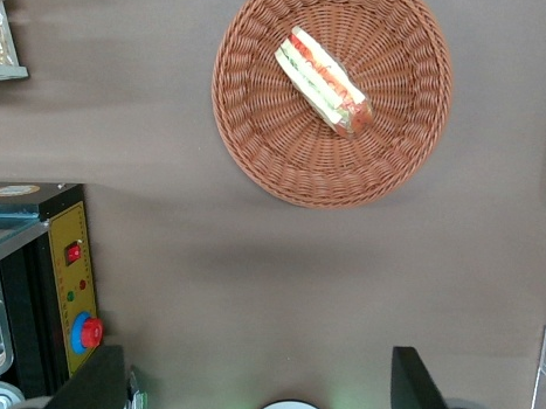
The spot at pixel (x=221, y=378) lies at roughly 74 cm from the camera.
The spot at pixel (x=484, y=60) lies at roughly 58 cm from the camera.
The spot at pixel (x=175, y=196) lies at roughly 66 cm from the camera.
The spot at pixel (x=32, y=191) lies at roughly 61 cm from the camera.
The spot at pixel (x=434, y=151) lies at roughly 62 cm from the camera.
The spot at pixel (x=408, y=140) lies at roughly 59 cm from the camera.
